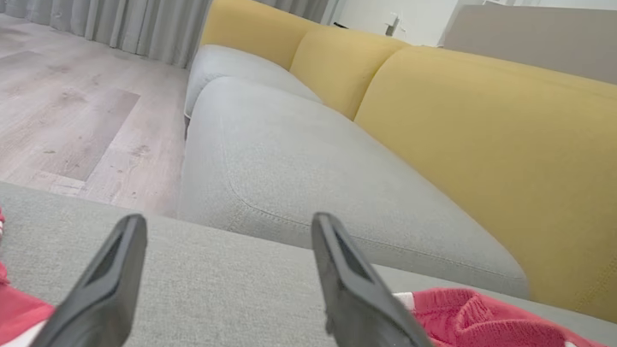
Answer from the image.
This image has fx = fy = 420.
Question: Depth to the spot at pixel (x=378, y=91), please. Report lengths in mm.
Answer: 1609 mm

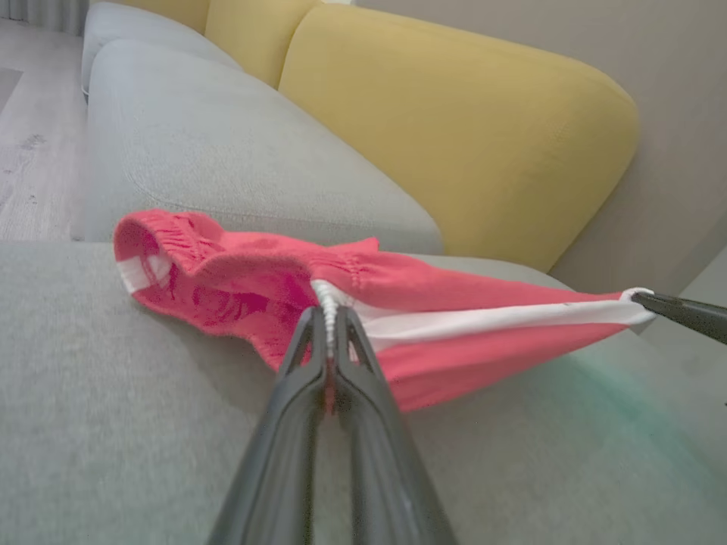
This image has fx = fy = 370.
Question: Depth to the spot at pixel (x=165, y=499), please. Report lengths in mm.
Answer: 123 mm

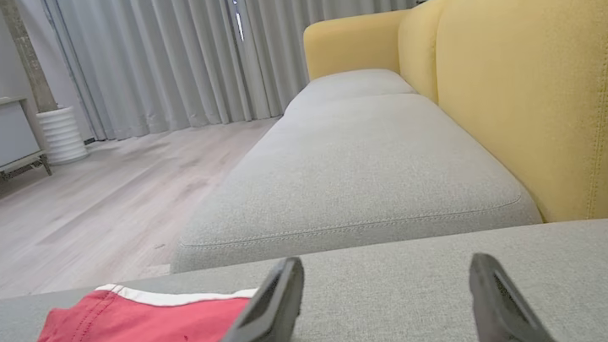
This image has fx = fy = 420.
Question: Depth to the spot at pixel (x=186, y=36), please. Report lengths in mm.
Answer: 3680 mm

